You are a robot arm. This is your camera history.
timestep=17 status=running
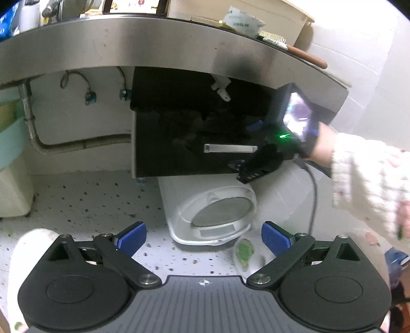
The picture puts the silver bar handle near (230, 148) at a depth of 0.508m.
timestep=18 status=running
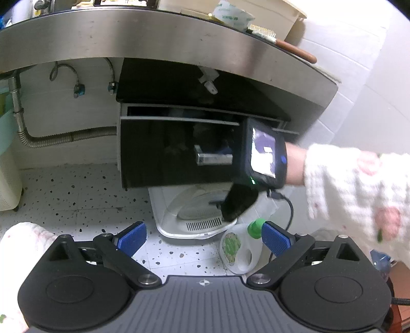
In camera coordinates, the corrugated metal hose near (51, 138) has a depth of 0.504m.
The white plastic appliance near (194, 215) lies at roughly 0.702m from the camera.
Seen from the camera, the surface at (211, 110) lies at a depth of 0.429m.
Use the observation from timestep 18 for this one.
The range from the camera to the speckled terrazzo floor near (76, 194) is 0.810m.
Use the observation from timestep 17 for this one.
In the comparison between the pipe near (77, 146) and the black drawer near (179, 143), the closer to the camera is the black drawer.
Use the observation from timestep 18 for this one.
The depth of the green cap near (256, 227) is 0.605m.
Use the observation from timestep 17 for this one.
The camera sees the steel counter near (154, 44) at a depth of 0.187m.
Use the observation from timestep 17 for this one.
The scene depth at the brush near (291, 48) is 0.298m.
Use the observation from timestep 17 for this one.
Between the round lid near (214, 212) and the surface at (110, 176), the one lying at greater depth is the surface at (110, 176).
